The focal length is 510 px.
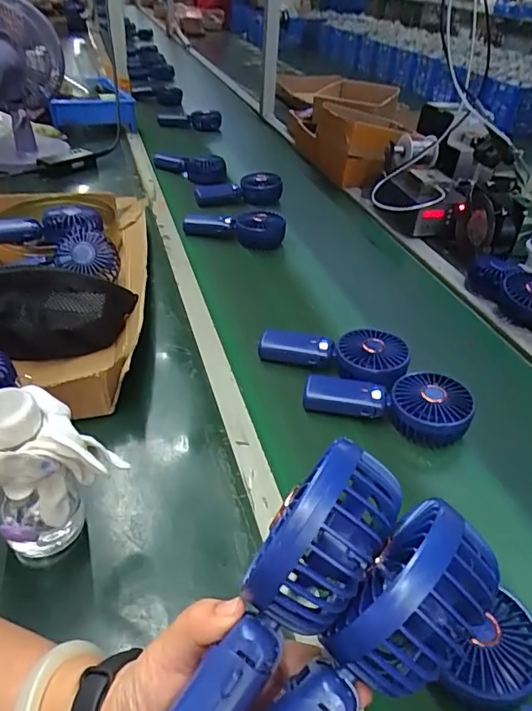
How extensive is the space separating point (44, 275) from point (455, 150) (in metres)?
0.969

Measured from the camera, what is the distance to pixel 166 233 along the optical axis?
34.60 inches

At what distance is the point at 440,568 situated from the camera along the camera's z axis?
0.696ft

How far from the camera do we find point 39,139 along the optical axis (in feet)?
3.658

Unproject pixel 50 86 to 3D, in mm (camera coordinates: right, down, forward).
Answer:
(-448, -560, 1071)

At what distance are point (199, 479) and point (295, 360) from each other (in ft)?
0.714

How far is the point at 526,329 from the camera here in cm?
73.7

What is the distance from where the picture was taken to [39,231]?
732 millimetres

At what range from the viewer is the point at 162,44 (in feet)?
6.857

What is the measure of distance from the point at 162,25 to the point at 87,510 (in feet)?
7.434

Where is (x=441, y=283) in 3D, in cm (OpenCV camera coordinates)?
(28.5, -11.6, 83.4)

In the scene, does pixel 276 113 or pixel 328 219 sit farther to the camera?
pixel 276 113

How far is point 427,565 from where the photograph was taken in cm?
21.3

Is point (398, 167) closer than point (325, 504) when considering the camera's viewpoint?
No

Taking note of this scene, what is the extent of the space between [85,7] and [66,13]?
3.91 inches

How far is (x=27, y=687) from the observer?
273 millimetres

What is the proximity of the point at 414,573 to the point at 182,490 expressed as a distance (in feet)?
0.974

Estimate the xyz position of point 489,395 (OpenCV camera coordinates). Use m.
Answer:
(0.358, 0.064, 0.823)

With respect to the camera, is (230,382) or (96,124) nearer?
(230,382)

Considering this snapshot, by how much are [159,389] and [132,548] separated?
19.9cm

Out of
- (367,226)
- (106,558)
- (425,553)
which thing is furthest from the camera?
(367,226)

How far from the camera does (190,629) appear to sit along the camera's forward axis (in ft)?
0.784

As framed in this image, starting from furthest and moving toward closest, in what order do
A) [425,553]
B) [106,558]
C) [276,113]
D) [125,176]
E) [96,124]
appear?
[276,113], [96,124], [125,176], [106,558], [425,553]
